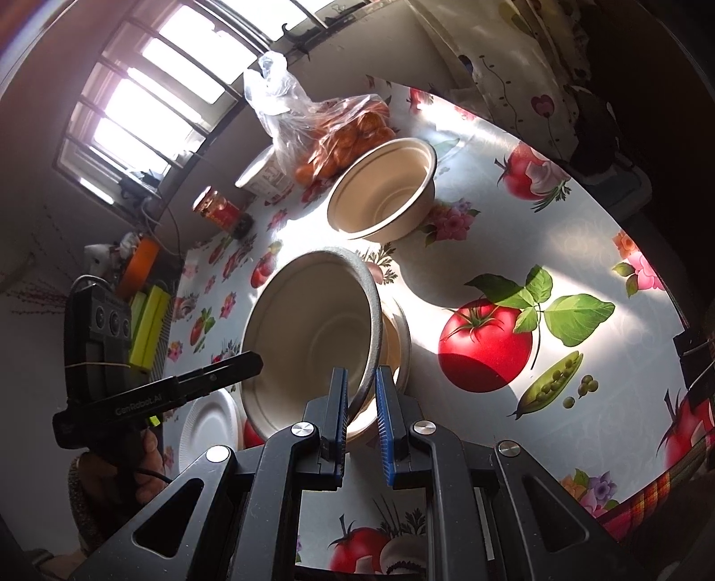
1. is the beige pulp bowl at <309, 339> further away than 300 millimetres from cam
No.
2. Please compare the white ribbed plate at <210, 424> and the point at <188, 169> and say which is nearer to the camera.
white ribbed plate at <210, 424>
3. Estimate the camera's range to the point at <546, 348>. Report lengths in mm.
144
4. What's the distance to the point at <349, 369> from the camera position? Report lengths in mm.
185
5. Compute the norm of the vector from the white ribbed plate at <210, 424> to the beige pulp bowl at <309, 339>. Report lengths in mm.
248
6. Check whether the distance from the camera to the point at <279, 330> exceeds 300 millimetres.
No.
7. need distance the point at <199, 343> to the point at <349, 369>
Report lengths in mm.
435
